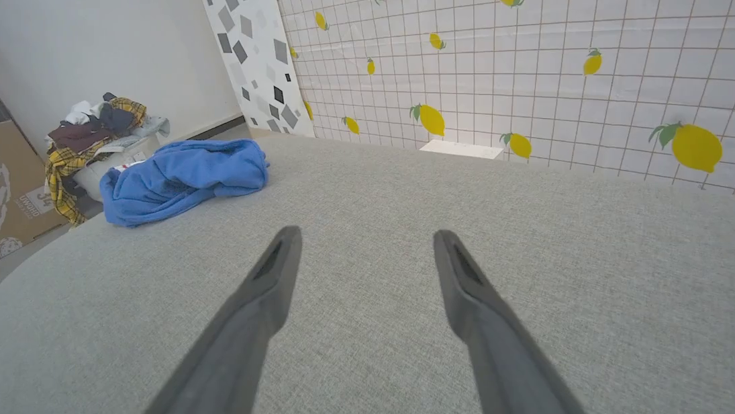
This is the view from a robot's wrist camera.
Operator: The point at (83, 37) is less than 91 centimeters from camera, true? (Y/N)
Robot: N
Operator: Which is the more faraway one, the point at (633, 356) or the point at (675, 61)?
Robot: It would be the point at (675, 61).
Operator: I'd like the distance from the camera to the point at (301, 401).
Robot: Looks like 18.5 centimeters.
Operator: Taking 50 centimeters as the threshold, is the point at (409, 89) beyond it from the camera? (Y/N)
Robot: Y
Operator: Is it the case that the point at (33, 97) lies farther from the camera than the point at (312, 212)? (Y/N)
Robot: Y
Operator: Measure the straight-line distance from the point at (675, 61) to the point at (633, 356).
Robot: 67.2 centimeters
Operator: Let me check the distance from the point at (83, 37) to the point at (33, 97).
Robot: Around 34.9 centimeters.
